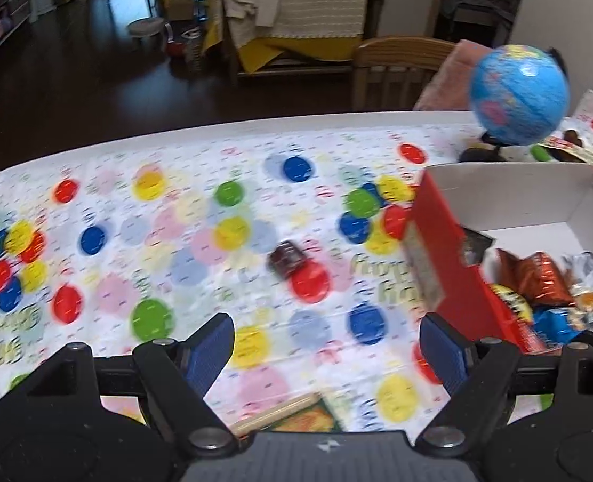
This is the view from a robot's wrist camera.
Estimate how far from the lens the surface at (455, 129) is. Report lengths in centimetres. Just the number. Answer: 62.4
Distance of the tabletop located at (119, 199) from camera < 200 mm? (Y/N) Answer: N
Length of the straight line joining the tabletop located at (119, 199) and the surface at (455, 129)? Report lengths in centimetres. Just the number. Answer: 53.8
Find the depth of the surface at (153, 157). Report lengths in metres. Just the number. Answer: 0.535
